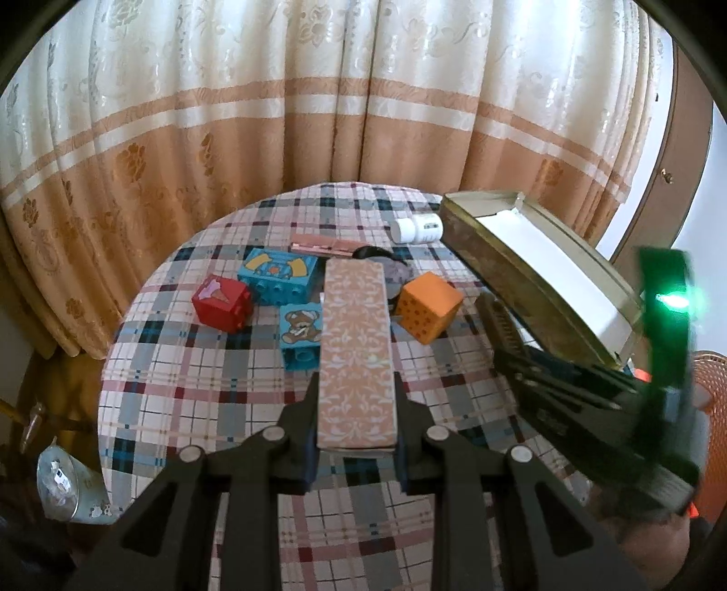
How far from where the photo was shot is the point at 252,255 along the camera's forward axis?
0.235 m

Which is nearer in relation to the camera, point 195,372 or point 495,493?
point 495,493

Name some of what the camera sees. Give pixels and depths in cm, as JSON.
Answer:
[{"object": "tabletop", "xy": [182, 391], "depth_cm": 16.7}]

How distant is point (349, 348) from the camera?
9.5 centimetres

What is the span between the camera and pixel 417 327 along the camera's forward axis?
0.221m

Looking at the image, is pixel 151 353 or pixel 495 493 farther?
pixel 151 353

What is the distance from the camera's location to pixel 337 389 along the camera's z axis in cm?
8.7

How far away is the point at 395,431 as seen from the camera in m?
0.080

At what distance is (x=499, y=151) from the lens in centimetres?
42.6

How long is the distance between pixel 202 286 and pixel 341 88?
0.367 m

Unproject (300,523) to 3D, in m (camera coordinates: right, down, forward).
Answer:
(-0.032, 0.122, 0.123)

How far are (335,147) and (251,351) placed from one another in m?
0.372

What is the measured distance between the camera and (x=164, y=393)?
161 millimetres

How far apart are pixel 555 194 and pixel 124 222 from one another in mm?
1024

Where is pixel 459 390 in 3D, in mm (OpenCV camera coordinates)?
(80, 61, 199)

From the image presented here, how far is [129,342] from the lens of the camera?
0.178 metres

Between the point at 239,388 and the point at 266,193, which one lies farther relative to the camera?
the point at 266,193

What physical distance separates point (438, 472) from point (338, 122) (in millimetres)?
469
